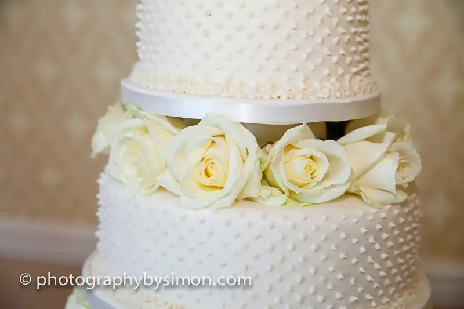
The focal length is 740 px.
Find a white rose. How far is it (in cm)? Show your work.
Pixel: (212, 163)
Endpoints: (158, 181), (260, 149)
Apparent size = sqrt((260 - 158)**2 + (181 - 149)**2) = 107 px
Physical size ~ 7.5 cm
Distance = focal length * physical size / apparent size = 740 * 7.5 / 107 = 51.9 cm
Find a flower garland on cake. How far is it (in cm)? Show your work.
Pixel: (252, 167)
Endpoints: (94, 151), (421, 167)
Apparent size = sqrt((421 - 94)**2 + (167 - 151)**2) = 327 px
Physical size ~ 23.6 cm
Distance = focal length * physical size / apparent size = 740 * 23.6 / 327 = 53.4 cm
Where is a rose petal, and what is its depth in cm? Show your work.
Pixel: (321, 195)
Endpoints: (292, 197), (349, 185)
Apparent size = sqrt((349 - 292)**2 + (197 - 185)**2) = 58 px
Physical size ~ 4.2 cm
Distance = focal length * physical size / apparent size = 740 * 4.2 / 58 = 53.6 cm
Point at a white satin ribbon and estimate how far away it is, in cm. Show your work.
Pixel: (249, 106)
Endpoints: (120, 98), (378, 112)
Apparent size = sqrt((378 - 120)**2 + (112 - 98)**2) = 258 px
Physical size ~ 18.5 cm
Distance = focal length * physical size / apparent size = 740 * 18.5 / 258 = 53.1 cm
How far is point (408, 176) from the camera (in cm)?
56.9
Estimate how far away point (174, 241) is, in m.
0.534
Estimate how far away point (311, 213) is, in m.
0.527
